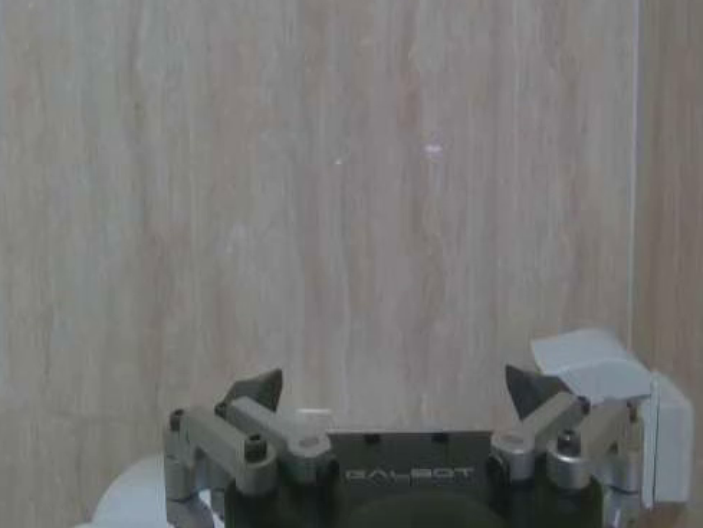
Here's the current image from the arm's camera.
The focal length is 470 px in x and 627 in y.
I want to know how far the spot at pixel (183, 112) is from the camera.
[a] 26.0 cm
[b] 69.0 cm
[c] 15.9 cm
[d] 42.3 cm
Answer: [b]
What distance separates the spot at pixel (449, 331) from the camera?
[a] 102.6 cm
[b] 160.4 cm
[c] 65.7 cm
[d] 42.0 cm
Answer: [c]
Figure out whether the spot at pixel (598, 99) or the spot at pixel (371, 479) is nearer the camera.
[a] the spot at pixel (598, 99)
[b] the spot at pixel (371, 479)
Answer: [b]
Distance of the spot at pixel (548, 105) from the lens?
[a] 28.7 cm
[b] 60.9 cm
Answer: [b]
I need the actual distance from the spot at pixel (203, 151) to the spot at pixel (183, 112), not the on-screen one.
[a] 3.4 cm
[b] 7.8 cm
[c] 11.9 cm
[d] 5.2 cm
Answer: [d]
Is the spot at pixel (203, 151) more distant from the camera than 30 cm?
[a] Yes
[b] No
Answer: [a]
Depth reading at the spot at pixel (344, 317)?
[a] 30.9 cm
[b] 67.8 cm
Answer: [b]
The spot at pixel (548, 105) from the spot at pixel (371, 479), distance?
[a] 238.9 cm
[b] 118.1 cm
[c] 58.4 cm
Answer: [c]
